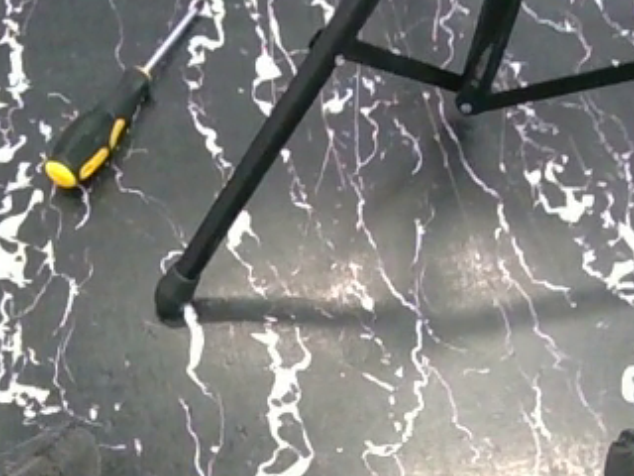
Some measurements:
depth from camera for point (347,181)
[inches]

19.6 inches

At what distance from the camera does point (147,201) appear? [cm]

48.5 centimetres

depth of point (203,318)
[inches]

17.8 inches

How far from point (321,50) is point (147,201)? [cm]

16.0 centimetres

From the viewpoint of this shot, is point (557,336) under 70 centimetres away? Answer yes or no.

yes

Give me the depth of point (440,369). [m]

0.443 metres

